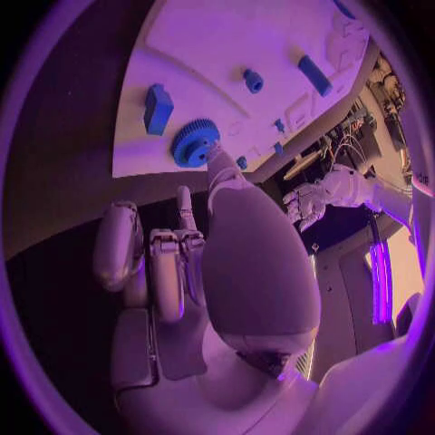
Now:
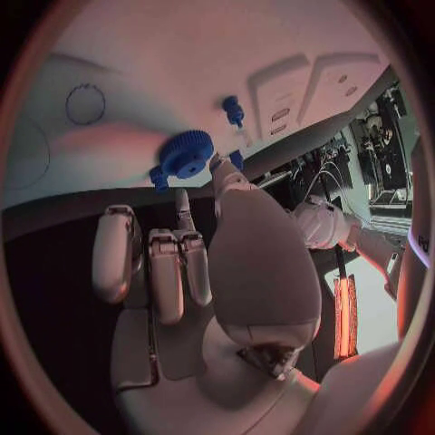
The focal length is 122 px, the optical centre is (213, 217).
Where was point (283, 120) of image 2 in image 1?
[302, 119]
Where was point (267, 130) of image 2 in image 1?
[294, 127]
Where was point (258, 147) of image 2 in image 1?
[290, 137]
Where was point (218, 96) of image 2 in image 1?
[273, 120]
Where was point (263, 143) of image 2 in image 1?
[292, 134]
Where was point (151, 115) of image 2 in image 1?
[250, 132]
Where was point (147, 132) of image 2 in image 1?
[245, 139]
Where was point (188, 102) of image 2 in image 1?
[262, 125]
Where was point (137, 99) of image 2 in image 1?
[248, 126]
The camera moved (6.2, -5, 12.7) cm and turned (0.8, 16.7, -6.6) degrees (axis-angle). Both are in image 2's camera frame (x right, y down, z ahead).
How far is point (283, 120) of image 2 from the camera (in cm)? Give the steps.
In image 1: (302, 119)
Lens distortion: too large to triangulate
Depth by eye: about 12.5 cm
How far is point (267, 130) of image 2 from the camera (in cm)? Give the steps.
In image 1: (294, 127)
Lens distortion: too large to triangulate
Depth by eye: about 14.5 cm
